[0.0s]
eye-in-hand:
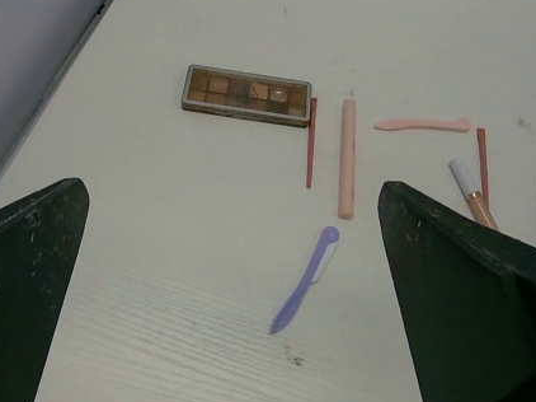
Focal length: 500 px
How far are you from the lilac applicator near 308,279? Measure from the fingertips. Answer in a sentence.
From the fingertips, the distance to the lilac applicator near 308,279 comes to 29.0 centimeters.
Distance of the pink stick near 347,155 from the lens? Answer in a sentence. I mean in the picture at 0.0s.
The range from the camera to the pink stick near 347,155 is 48.2 centimeters.
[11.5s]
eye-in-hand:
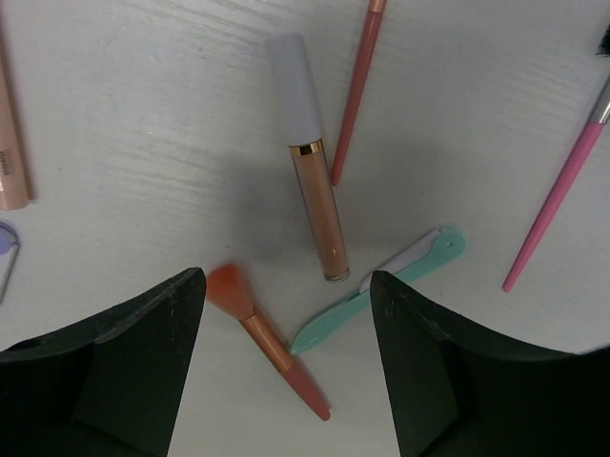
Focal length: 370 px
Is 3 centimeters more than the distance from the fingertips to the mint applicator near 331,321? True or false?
False
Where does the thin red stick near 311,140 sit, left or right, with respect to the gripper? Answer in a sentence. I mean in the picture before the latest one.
Aligning the TCP with the thin red stick near 311,140 requires a shift to the right.
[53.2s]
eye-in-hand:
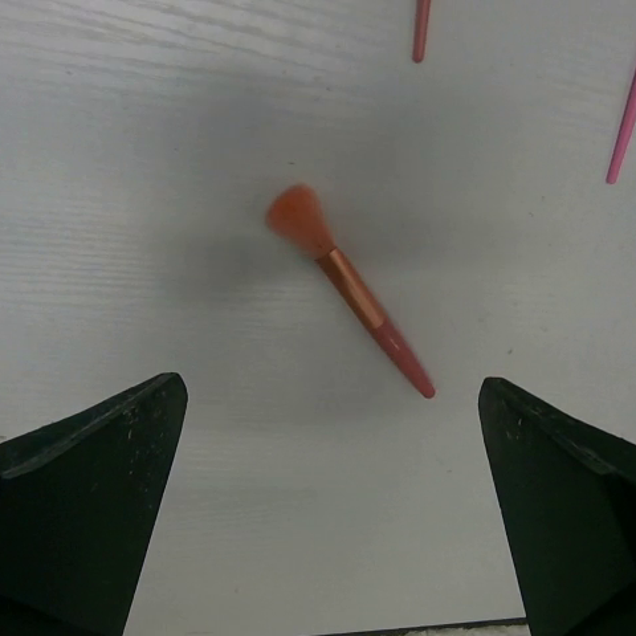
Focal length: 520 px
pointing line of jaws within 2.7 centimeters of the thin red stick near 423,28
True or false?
False
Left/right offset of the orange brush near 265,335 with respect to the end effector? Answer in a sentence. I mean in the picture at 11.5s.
Relative to the jaws, the side-to-side position of the orange brush near 265,335 is 1.3 centimeters to the left.
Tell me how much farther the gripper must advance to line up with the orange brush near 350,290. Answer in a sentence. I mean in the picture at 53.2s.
The approach depth from the fingertips to the orange brush near 350,290 is about 6.6 centimeters.
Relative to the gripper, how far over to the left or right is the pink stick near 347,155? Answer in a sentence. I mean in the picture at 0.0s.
To be in line with the pink stick near 347,155, the fingertips should slide 9.7 centimeters to the right.
